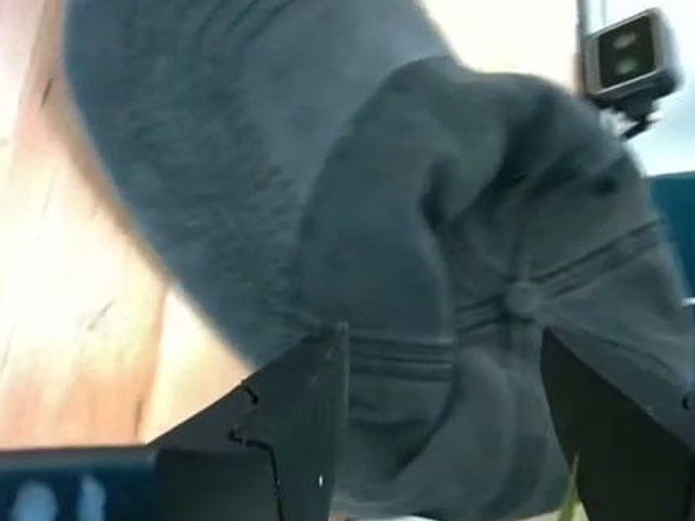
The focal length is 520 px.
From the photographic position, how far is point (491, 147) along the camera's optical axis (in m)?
0.22

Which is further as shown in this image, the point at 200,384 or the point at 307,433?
the point at 200,384

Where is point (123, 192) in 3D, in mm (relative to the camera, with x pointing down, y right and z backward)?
(-22, -73, -179)

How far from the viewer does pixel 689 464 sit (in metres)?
0.06

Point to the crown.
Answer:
(497, 203)

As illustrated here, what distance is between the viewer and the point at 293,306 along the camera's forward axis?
0.18 meters

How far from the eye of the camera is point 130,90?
17.1 cm

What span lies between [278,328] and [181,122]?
76 millimetres

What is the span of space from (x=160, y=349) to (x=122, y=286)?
25 millimetres

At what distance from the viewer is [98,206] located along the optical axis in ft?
0.59

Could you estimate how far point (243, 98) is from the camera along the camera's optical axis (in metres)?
0.18

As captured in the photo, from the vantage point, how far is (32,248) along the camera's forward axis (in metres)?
0.17

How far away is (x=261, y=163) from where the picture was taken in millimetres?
180

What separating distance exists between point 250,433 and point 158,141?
0.446ft

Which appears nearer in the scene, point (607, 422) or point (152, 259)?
point (607, 422)

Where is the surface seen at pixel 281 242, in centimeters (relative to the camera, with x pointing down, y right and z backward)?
(-0.6, -2.2, -18.2)

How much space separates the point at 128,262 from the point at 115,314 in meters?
0.02

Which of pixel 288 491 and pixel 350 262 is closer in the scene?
pixel 288 491
